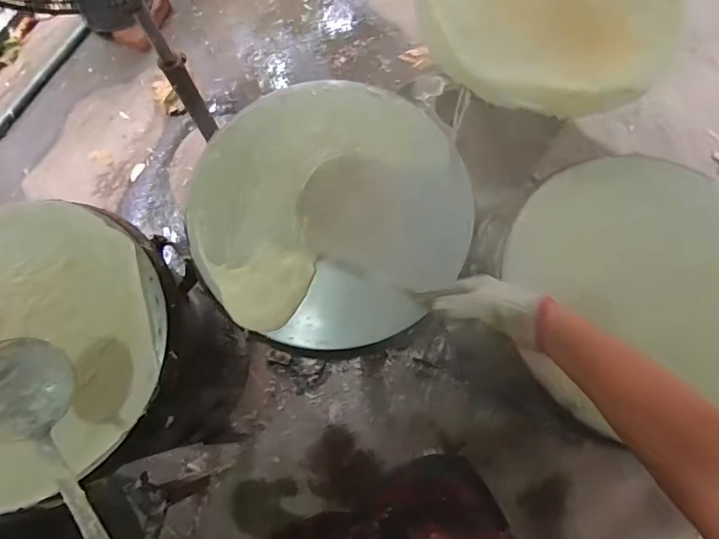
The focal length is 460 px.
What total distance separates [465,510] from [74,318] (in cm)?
69.2

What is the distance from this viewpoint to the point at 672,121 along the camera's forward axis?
1715mm

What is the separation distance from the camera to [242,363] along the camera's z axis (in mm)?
1068

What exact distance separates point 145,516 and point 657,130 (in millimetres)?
2067

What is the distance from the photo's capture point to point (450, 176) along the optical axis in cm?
65.1

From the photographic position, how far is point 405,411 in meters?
1.350

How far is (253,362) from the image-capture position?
138.8 cm

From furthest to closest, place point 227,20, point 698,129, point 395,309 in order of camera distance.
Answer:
point 227,20 → point 698,129 → point 395,309

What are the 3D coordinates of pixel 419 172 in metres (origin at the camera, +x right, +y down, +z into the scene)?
(0.084, -0.137, 0.649)

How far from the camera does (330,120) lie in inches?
26.10

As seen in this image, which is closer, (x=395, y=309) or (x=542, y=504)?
(x=395, y=309)

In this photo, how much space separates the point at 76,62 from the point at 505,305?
1878 millimetres

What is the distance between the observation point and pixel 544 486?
1329 mm

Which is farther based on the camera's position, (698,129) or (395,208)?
(698,129)

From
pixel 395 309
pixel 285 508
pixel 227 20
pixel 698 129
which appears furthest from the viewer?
pixel 227 20

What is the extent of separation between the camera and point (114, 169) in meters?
1.591

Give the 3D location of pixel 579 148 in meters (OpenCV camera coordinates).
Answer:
(0.763, -0.418, 1.598)

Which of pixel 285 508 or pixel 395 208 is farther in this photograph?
pixel 285 508

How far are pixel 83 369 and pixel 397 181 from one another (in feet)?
1.574

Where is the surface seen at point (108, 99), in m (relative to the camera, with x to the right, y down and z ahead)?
(-0.901, -0.612, 1.656)

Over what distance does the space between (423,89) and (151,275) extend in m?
0.831

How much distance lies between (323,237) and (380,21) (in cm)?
147.9

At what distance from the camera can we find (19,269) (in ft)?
2.081
